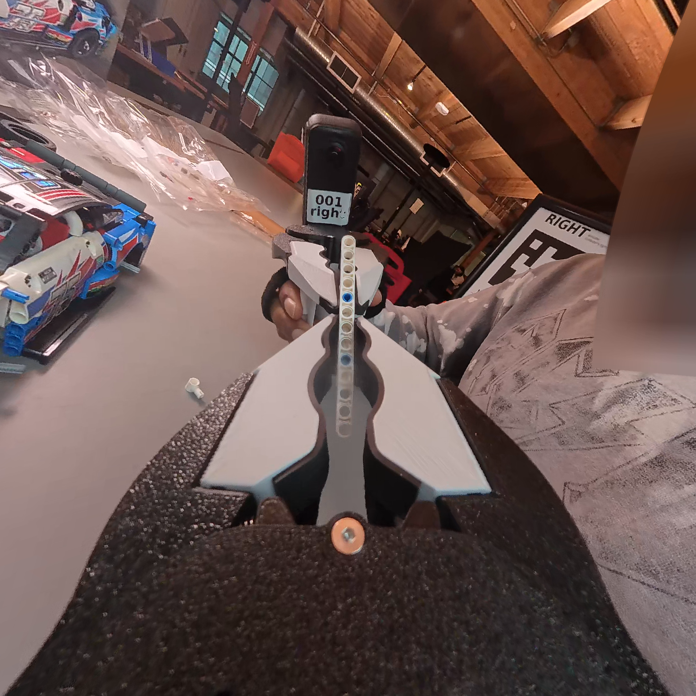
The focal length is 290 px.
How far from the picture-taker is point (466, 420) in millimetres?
80

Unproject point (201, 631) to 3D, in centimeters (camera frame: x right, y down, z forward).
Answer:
(-2.1, 4.0, 4.1)

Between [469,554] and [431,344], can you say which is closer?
[469,554]

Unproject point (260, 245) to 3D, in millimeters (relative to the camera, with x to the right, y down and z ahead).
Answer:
(-179, -208, 596)

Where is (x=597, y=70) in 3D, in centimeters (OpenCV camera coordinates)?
(264.1, -294.0, 309.0)

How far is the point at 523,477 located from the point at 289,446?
0.06 meters

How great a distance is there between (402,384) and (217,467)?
56mm

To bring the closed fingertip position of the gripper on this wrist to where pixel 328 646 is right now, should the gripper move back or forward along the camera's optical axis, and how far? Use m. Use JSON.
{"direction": "back", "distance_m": 0.113}

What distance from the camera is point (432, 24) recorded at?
3.14m

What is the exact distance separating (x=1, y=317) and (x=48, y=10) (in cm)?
56.1

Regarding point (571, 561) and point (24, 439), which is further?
point (24, 439)

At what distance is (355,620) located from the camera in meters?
0.04

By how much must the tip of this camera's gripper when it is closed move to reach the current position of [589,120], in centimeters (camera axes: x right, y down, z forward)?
(272.4, -254.6, 313.9)

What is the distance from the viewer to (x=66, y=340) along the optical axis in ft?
0.62

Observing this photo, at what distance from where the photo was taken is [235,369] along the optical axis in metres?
0.27

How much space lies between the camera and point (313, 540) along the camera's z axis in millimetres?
51

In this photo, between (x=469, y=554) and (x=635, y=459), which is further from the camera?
(x=635, y=459)

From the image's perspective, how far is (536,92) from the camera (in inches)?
124.95

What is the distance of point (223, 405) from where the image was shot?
0.08 m

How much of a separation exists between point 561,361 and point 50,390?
35.8cm

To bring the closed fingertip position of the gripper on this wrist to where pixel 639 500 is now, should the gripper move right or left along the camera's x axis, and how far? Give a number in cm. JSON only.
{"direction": "right", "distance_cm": 16.2}

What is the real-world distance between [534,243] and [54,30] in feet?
2.99

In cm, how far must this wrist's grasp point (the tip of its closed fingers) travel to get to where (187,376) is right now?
15.3

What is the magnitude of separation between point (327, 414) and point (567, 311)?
25.5 centimetres

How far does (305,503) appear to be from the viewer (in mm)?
75

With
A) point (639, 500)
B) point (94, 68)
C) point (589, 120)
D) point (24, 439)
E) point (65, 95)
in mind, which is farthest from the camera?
point (589, 120)

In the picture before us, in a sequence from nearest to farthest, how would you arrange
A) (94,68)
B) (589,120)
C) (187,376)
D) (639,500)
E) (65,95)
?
(639,500), (187,376), (65,95), (94,68), (589,120)
